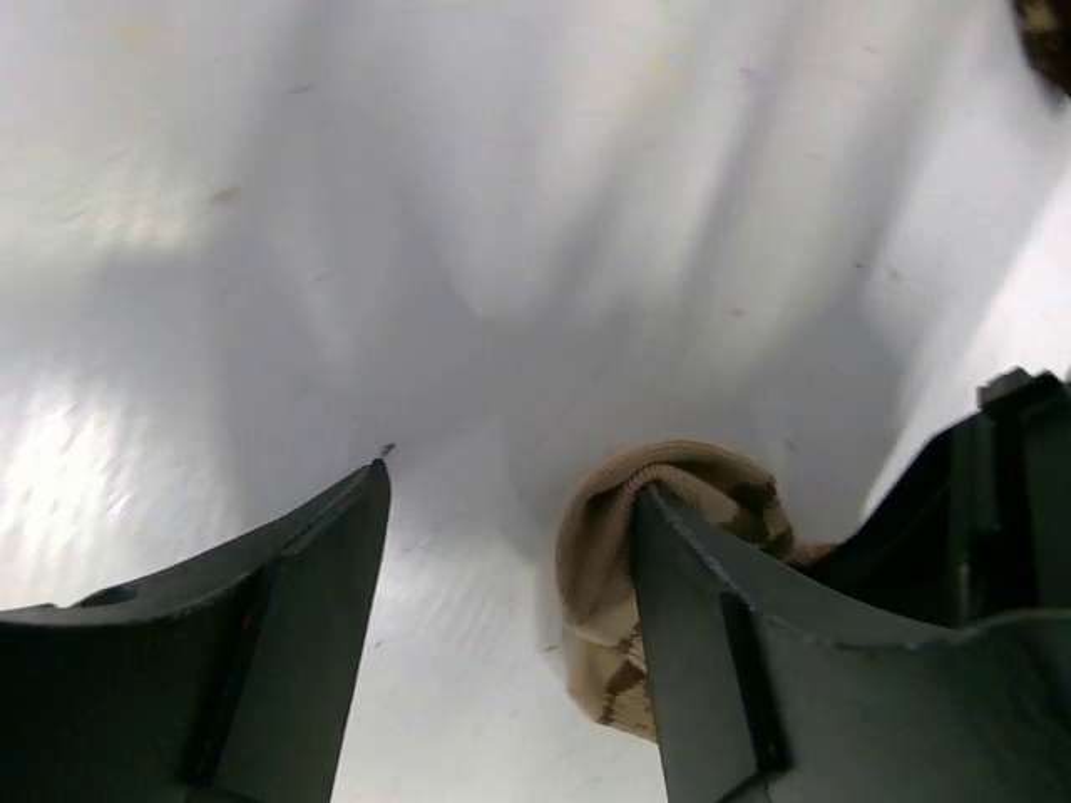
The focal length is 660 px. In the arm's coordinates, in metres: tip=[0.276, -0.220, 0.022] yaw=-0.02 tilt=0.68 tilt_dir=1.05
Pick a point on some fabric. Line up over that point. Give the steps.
Fabric: at (730, 489)
Spot straight below the gripper: (489, 463)
Offset right in the image ~ 0.068 m
Offset up in the image ~ -0.015 m
Image right, in the arm's axes = (cos(yaw), sin(yaw)) = (cos(-0.02), sin(-0.02)) = (1.000, -0.020)
Image up, in the arm's axes = (-sin(yaw), cos(yaw)) = (0.020, 1.000)
Move = offset right * image right + offset up * image up = 0.068 * (1.000, -0.020) + (-0.015) * (0.020, 1.000) = (0.068, -0.016) m
Goal = tip + move = (0.276, -0.220) + (0.068, -0.016) = (0.344, -0.236) m
Length of the move = sqrt(0.068**2 + (-0.016)**2) = 0.070 m
Lined up before the move (within 0.02 m)? 0.070 >= 0.02, so no
